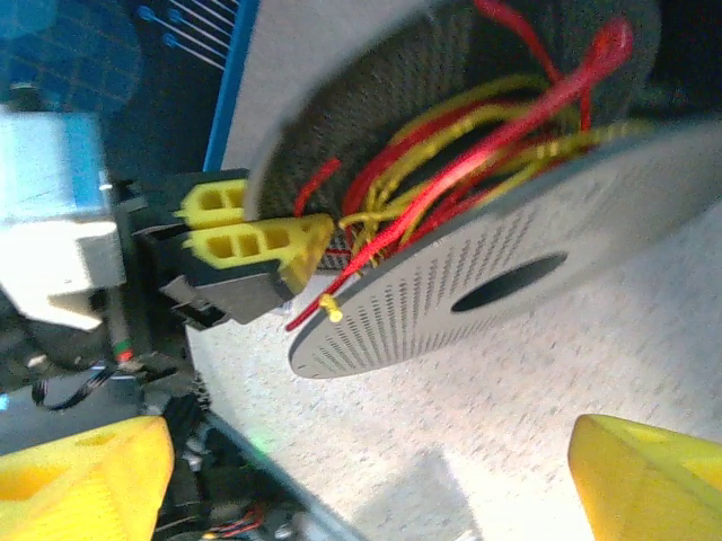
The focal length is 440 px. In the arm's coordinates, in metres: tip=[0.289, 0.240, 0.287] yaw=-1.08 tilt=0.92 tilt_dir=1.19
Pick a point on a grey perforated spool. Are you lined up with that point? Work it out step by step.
Grey perforated spool: at (588, 214)
Where the gripper would land if lowered straight down: (631, 385)
Error right in the image ≈ 0.031 m, after correcting for the viewing angle (in raw pixels, the point is left of the landing spot)
Error up in the image ≈ 0.060 m
Image right, in the arm's axes = (cos(yaw), sin(yaw)) = (cos(-1.08), sin(-1.08)) = (0.471, -0.882)
Image up, in the arm's axes = (-sin(yaw), cos(yaw)) = (0.882, 0.471)
Move = error right · image right + error up · image up = 0.031 · (0.471, -0.882) + 0.060 · (0.882, 0.471) = (0.068, 0.001) m
Target = tip + move = (0.289, 0.240) + (0.068, 0.001) = (0.357, 0.241) m
Length of the move = √(0.068² + 0.001²) = 0.068 m
Lined up (within 0.02 m)? 0.068 ≥ 0.02, so no
